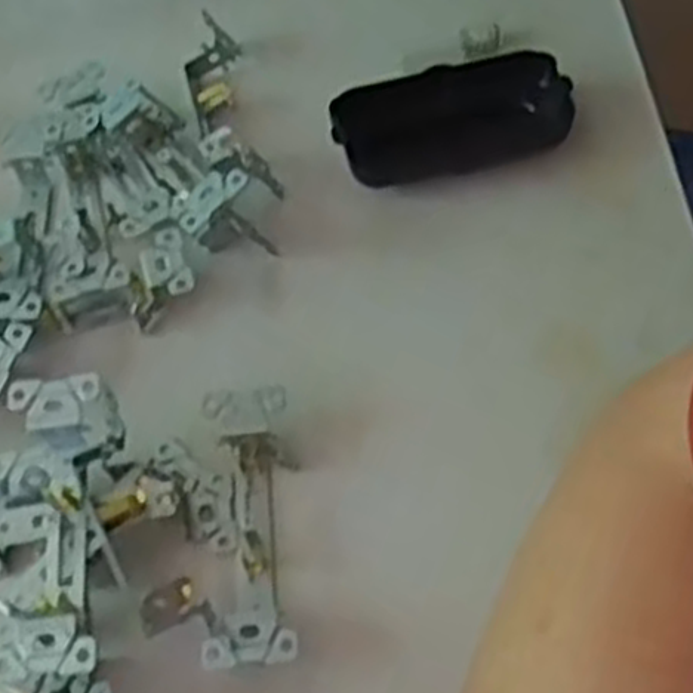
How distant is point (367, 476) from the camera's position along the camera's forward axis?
45.3 cm

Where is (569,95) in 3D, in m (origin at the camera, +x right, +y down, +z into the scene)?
(0.105, -0.118, 0.508)

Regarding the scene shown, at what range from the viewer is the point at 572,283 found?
1.615ft

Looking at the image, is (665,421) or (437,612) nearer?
(665,421)

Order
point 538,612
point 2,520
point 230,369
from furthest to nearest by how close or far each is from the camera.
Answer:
point 230,369
point 2,520
point 538,612

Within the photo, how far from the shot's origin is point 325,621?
420mm

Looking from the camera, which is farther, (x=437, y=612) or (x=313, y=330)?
(x=313, y=330)

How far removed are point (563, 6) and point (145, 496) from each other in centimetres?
36.4

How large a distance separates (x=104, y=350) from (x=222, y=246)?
0.068 m

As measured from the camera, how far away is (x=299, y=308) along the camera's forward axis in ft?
1.598

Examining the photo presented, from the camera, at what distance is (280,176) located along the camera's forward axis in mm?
516

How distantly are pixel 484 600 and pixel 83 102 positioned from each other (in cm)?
29.1

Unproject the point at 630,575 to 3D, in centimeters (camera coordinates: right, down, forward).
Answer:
(8.8, 7.0, 34.3)

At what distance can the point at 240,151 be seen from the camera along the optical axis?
1.659 ft

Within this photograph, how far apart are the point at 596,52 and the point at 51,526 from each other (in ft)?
1.235

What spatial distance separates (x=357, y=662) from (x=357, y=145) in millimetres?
222

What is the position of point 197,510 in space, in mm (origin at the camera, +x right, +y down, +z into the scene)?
(-57, 63, 440)

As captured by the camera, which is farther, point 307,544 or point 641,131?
point 641,131

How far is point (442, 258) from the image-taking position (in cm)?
49.7

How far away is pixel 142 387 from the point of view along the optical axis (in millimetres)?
469

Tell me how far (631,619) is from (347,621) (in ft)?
0.391

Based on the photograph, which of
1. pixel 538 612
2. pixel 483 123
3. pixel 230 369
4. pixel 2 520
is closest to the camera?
pixel 538 612

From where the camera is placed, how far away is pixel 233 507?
439 mm
